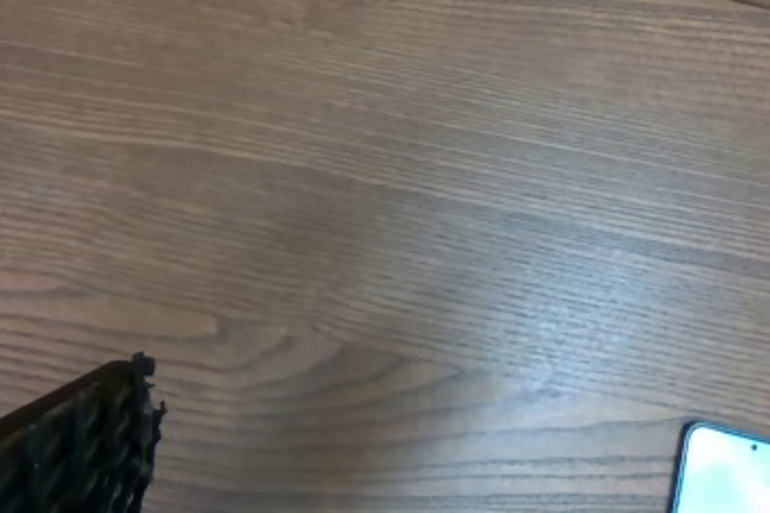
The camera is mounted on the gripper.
Could you tell me how far to the left or right the phone is from the fingers? Report lengths in millimetres.
139 right
How should the TCP move vertically in its camera image, up or down, to point straight at the phone?
down
How much farther forward along the gripper's axis is the phone than the fingertips? Report lengths in millimetres. Just the number.
186
